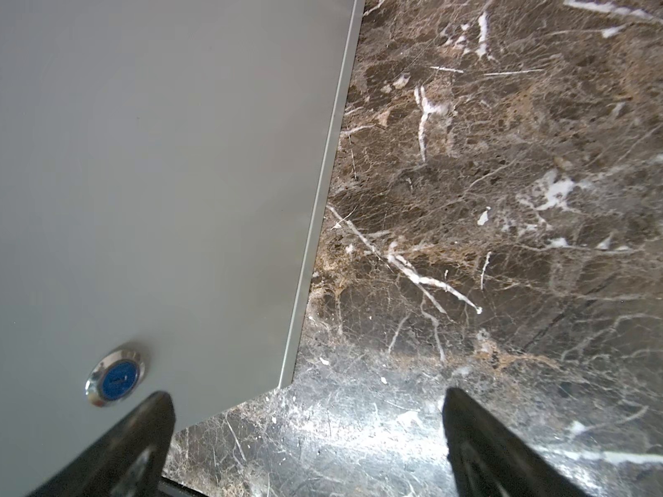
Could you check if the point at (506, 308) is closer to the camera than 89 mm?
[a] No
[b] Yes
[a]
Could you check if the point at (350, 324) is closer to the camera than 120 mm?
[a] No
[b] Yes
[a]
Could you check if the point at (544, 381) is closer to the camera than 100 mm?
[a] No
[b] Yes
[a]
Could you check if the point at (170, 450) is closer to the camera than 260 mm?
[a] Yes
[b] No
[b]
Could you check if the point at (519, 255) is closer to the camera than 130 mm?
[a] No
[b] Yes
[a]
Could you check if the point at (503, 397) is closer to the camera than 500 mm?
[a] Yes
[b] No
[a]
